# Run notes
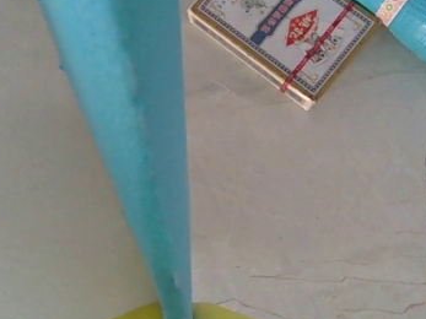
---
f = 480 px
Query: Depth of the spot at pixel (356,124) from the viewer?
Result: 27.9 cm
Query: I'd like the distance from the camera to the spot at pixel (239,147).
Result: 28.0 cm
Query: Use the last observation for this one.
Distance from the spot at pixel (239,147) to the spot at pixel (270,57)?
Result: 5.4 cm
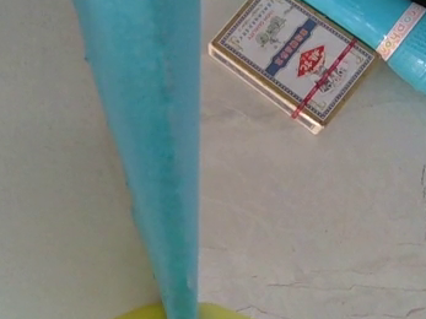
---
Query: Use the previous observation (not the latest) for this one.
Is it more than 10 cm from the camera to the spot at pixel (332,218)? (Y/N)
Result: Y
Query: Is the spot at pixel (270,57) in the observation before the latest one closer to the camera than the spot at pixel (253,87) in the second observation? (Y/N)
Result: Y
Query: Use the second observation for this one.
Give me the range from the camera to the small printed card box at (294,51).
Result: 30.4 cm
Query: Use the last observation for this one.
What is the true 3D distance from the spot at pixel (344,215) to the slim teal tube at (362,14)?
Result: 12.2 cm
